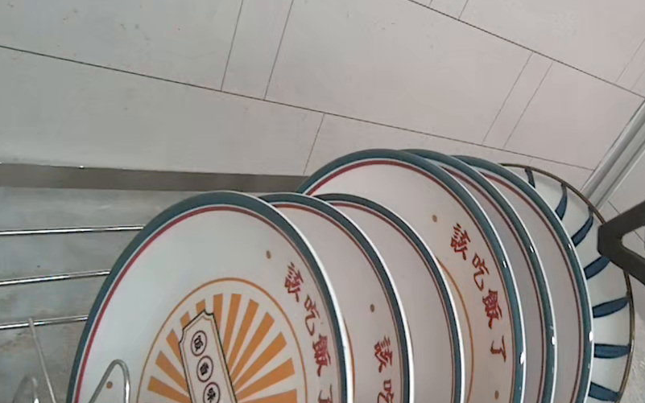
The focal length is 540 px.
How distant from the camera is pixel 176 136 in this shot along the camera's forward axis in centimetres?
53.7

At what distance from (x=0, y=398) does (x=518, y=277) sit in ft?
0.930

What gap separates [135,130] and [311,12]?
173 mm

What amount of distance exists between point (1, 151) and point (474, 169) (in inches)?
15.05

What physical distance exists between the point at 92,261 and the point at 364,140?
11.13 inches

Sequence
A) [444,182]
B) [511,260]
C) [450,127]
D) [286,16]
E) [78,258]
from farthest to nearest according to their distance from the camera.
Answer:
[450,127]
[286,16]
[78,258]
[444,182]
[511,260]

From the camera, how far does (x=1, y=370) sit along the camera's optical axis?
0.351 m

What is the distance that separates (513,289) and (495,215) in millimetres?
38

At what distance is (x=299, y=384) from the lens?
22.6cm

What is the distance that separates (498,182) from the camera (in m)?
0.273

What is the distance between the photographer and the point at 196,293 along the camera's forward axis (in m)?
0.281

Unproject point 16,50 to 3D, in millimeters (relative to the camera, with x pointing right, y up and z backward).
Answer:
(-198, 93, -461)

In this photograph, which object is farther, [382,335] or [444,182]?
[444,182]

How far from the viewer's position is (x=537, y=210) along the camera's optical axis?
0.270 metres

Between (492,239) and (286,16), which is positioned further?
(286,16)

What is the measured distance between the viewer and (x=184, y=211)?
0.932 feet

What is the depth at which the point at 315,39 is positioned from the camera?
0.517 metres

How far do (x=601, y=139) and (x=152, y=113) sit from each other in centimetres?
57.1

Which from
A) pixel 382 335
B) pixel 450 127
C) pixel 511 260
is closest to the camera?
pixel 382 335

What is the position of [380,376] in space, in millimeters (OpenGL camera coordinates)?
(23, -66, -212)

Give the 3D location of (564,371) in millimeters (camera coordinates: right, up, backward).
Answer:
(116, -77, -235)

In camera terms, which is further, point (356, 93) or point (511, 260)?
point (356, 93)

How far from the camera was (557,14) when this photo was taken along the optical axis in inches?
22.33
